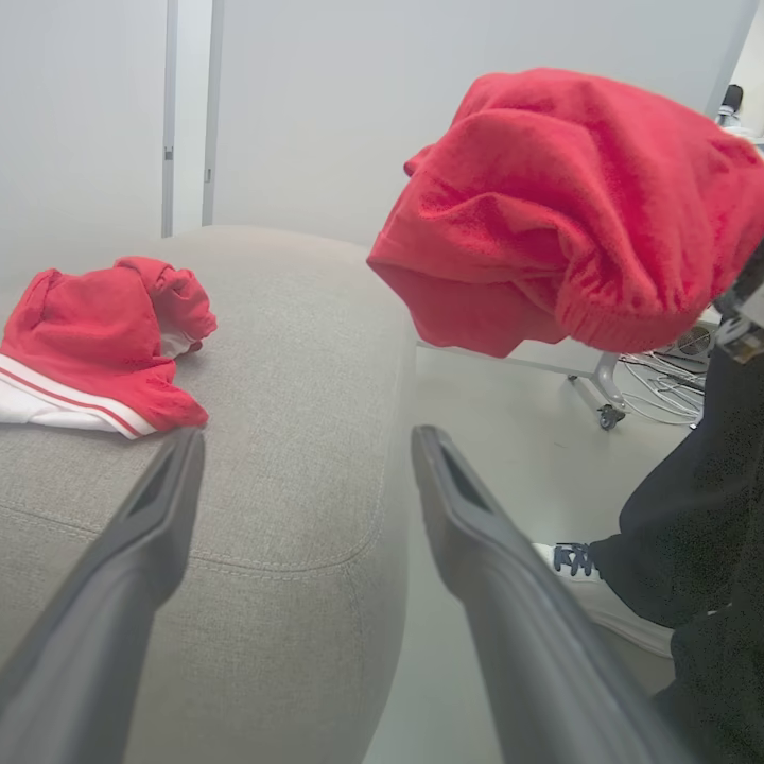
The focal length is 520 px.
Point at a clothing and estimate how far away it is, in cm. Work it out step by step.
Location: (577, 221)
Opposite edges: (528, 338), (629, 86)
Size in pixels = √((629 - 528)² + (338 - 86)²) = 271 px
Real size ≈ 9.1 cm
Distance = focal length × real size / size in pixels = 520 × 9.1 / 271 = 17.5 cm
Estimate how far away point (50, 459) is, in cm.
35.5
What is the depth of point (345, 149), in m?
1.264
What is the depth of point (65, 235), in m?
1.117
